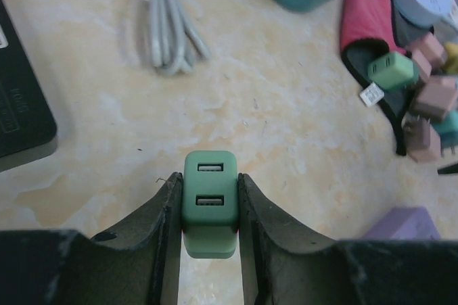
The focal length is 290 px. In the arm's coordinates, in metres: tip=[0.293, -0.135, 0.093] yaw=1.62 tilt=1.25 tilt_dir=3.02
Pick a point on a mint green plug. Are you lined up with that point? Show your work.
Mint green plug: at (211, 169)
Where the gripper would land if it went straight down: (211, 180)
Error right in the picture ≈ -0.007 m
Error up in the picture ≈ 0.002 m
Picture right, in the arm's axes = (cos(yaw), sin(yaw)) = (cos(1.62), sin(1.62)) = (-0.049, 0.999)
Picture up, in the arm's axes = (-sin(yaw), cos(yaw)) = (-0.999, -0.049)
Move = error right × picture right + error up × picture up = -0.007 × (-0.049, 0.999) + 0.002 × (-0.999, -0.049) = (-0.002, -0.007) m
Goal = tip + move = (0.293, -0.135) + (-0.002, -0.007) = (0.291, -0.142) m
Length of the move = √((-0.002)² + (-0.007)²) = 0.007 m
Lined up (within 0.02 m)? 0.007 < 0.02, so yes
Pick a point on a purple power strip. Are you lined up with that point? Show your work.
Purple power strip: at (406, 224)
Where the gripper would land if it went straight down: (211, 180)
Error right in the picture ≈ 0.247 m
Error up in the picture ≈ -0.012 m
Picture right, in the arm's axes = (cos(yaw), sin(yaw)) = (cos(1.62), sin(1.62)) = (-0.049, 0.999)
Picture up, in the arm's axes = (-sin(yaw), cos(yaw)) = (-0.999, -0.049)
Move = error right × picture right + error up × picture up = 0.247 × (-0.049, 0.999) + (-0.012) × (-0.999, -0.049) = (0.000, 0.247) m
Goal = tip + move = (0.293, -0.135) + (0.000, 0.247) = (0.293, 0.112) m
Length of the move = √(0.000² + 0.247²) = 0.247 m
Lined up (within 0.02 m)? 0.247 ≥ 0.02, so no
